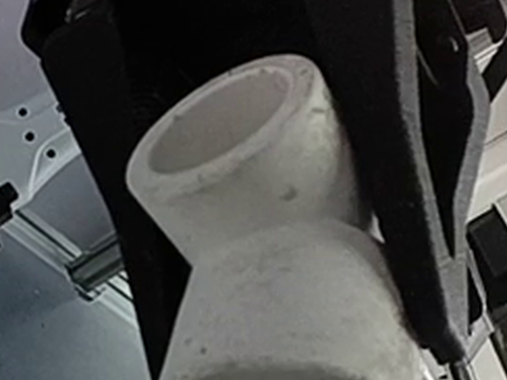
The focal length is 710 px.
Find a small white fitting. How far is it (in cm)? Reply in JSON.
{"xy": [291, 320], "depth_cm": 8.2}
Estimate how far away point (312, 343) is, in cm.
7.9
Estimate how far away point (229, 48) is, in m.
0.14
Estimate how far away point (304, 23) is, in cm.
13.5
